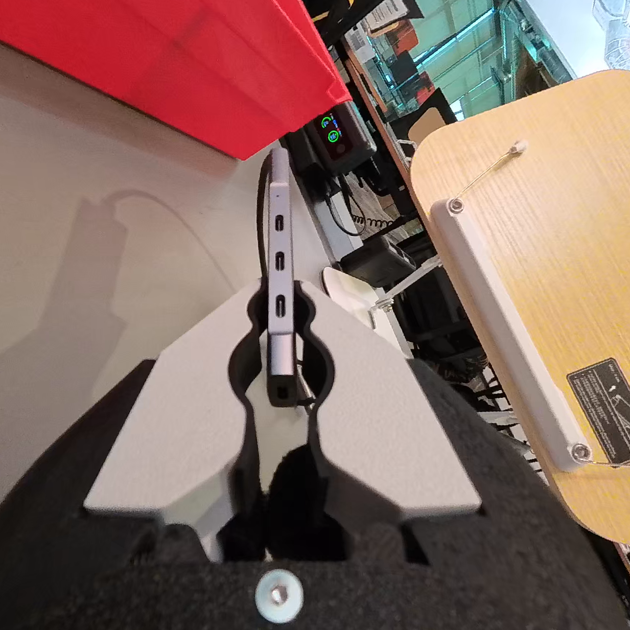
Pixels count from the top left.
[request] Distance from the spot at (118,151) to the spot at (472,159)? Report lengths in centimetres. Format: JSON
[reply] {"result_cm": 27.4}
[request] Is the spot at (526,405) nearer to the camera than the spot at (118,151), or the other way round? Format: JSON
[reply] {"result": "spot at (118,151)"}
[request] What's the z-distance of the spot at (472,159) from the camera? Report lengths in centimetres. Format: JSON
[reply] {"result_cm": 34.2}
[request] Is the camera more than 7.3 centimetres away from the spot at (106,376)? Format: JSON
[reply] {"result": true}
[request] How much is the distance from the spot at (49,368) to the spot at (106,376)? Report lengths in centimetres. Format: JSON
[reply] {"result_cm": 2.1}
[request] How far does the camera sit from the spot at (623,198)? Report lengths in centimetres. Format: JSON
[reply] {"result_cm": 33.9}
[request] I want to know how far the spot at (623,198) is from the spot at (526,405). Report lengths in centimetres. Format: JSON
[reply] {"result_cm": 18.9}
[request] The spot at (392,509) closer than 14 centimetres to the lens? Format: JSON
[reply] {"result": true}
